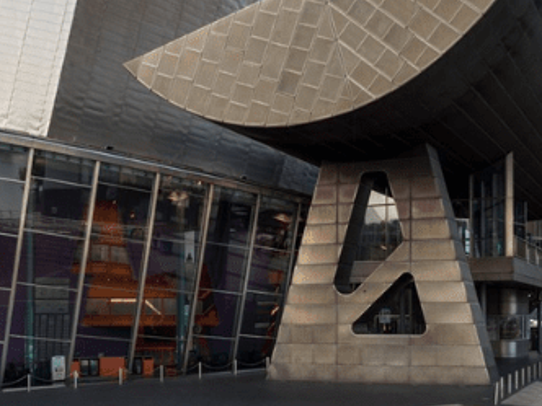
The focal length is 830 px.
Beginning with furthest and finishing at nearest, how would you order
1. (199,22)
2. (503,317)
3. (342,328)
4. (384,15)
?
(503,317), (199,22), (342,328), (384,15)

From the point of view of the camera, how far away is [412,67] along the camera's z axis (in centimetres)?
2699

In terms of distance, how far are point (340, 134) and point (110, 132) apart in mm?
10823

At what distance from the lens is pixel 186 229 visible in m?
37.6

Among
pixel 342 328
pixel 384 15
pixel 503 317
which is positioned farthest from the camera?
pixel 503 317

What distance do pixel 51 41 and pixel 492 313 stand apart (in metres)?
27.3

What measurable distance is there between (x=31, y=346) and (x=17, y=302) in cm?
189

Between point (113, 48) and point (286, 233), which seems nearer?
point (113, 48)

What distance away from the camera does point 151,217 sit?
36.1m

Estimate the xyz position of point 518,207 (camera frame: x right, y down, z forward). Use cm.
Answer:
(1452, 28, 4786)

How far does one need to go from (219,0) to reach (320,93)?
468 inches

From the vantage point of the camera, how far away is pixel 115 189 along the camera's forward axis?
35.0 metres

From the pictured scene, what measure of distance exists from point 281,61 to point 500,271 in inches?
553

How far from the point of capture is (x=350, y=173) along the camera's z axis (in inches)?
1349

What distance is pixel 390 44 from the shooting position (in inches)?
1077

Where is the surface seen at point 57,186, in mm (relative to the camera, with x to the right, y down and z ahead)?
(-8270, -628, 33333)

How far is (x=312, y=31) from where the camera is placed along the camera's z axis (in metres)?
28.5

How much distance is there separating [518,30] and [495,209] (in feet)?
44.0

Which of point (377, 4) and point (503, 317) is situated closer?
point (377, 4)

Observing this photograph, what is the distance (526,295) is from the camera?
48686 mm

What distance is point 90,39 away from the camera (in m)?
34.9

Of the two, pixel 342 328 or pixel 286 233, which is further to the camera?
pixel 286 233

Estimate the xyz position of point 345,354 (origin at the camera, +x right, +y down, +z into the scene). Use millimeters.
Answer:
(2903, 5900, 32094)
